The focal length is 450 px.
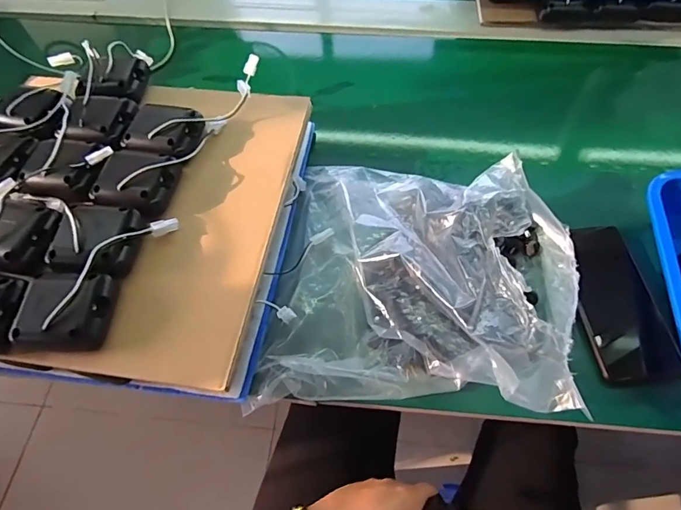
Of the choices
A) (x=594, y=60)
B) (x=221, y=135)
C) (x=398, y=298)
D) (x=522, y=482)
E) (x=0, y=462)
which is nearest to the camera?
(x=398, y=298)

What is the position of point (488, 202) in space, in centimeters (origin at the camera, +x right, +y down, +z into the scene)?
(13.6, -4.8, 40.3)

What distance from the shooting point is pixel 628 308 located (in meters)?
0.452

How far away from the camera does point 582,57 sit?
719 mm

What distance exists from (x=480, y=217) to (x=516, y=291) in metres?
0.084

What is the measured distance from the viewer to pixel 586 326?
41.5 centimetres

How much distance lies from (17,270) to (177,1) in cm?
52.4

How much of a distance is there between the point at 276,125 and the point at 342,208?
124 mm

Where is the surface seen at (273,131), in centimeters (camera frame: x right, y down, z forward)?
(-7.3, -13.6, 49.3)

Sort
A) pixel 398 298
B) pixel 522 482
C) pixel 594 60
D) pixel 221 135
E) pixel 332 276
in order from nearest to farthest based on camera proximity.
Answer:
pixel 398 298, pixel 332 276, pixel 221 135, pixel 522 482, pixel 594 60

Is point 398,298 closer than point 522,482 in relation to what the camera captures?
Yes

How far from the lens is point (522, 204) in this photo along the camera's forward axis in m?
0.415

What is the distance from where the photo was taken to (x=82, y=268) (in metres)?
0.379

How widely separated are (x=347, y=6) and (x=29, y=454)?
122.7 cm

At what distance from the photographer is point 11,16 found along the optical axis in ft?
2.519

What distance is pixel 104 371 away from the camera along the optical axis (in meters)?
0.379

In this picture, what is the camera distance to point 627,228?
1.566 ft

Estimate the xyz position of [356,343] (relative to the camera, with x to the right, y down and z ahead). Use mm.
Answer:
(16, 85, 426)

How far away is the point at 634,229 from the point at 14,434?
5.027ft

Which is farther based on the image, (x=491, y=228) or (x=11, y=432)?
(x=11, y=432)

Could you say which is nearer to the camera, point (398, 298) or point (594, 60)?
point (398, 298)

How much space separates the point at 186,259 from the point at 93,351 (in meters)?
0.107

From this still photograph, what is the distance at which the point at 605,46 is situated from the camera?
68.3cm
